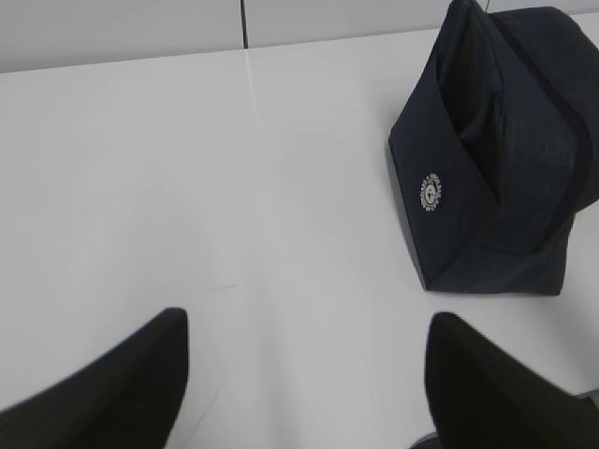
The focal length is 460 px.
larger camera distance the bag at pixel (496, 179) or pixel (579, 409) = The bag at pixel (496, 179).
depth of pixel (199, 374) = 14 inches.
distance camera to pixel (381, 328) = 15 inches.
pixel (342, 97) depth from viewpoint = 25 inches.
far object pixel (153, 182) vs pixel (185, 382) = Pixel (153, 182).
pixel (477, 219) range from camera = 14 inches.
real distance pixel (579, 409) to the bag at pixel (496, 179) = 11 inches.
